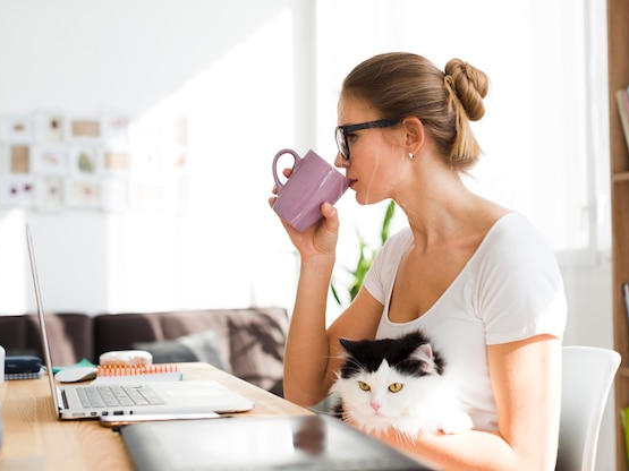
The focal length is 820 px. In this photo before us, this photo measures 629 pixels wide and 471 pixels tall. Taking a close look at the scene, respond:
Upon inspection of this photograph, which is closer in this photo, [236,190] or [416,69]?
[416,69]

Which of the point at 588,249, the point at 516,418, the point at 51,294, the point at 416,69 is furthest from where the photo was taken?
the point at 51,294

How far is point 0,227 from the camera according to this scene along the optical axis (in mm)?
3780

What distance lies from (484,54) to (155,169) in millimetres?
1751

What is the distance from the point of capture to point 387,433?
127cm

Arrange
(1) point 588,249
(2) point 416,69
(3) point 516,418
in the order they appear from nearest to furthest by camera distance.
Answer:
(3) point 516,418, (2) point 416,69, (1) point 588,249

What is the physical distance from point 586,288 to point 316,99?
1980 millimetres

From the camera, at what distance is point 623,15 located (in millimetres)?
2476

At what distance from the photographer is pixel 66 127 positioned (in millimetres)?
3899

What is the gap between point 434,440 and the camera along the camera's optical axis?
1247mm

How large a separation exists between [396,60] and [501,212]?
362mm

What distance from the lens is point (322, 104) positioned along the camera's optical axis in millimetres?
4235

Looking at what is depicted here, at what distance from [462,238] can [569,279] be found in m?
1.36

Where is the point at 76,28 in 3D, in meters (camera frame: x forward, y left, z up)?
(3.94, 1.15, 1.00)

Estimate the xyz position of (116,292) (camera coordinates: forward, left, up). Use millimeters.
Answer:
(3921, 954, -275)

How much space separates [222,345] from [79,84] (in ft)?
4.75

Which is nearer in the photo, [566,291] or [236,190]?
[566,291]

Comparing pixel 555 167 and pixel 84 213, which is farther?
pixel 84 213

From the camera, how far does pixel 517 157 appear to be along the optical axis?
2.93 m

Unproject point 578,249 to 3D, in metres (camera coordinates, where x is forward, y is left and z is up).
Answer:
(2.72, -0.88, -0.05)

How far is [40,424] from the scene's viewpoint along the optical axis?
43.1 inches

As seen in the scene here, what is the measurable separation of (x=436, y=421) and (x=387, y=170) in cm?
53

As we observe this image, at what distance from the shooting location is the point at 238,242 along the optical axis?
4.11 meters
